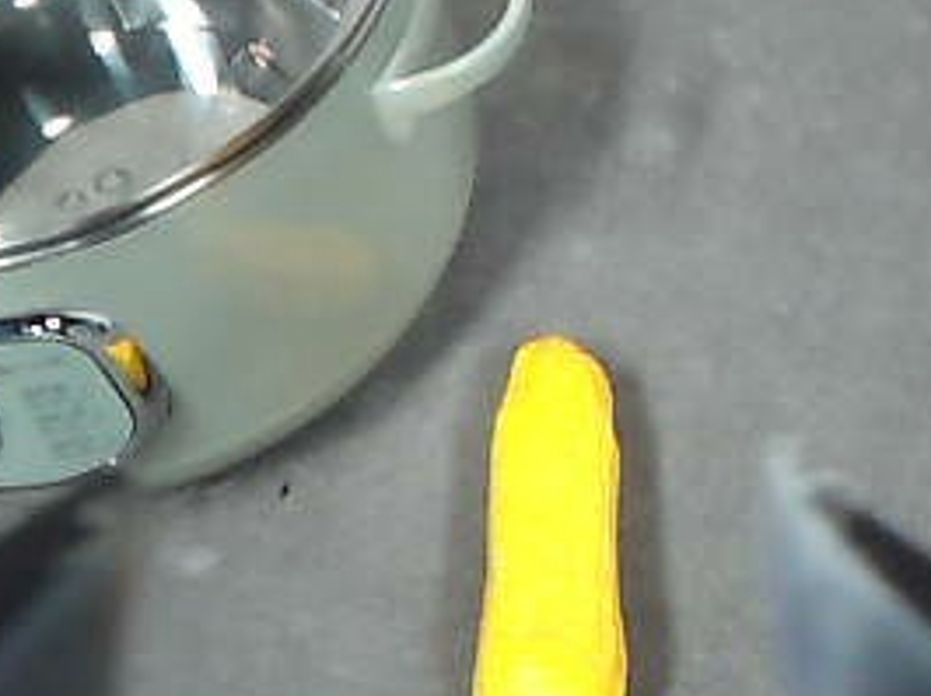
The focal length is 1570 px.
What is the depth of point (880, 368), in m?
0.49
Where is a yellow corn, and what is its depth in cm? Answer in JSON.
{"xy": [547, 652], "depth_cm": 41.1}
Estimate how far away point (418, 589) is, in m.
0.47
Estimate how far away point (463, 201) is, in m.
0.52
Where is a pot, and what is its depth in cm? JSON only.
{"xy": [43, 110], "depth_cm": 58.3}
